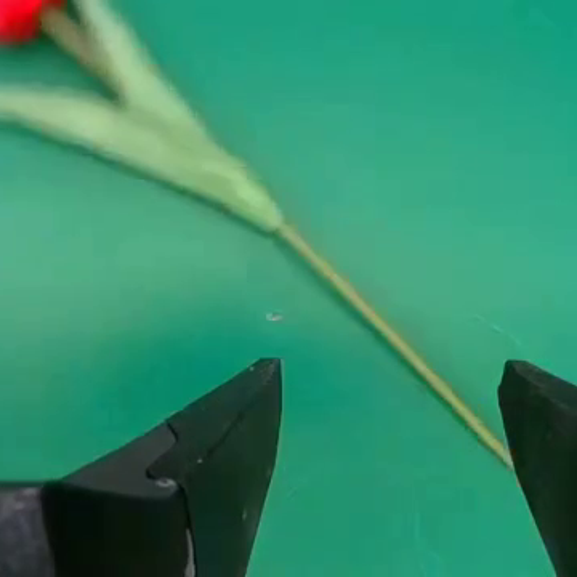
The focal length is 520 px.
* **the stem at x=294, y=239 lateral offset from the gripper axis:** 0.024 m to the left
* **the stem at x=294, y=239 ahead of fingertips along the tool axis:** 0.104 m
